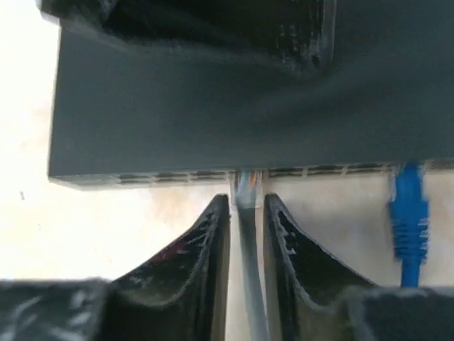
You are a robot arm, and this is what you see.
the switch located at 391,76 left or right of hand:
right
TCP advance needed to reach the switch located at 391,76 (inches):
1.3
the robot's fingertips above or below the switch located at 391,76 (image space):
below
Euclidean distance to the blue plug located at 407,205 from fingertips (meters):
0.056
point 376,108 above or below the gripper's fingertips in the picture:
above
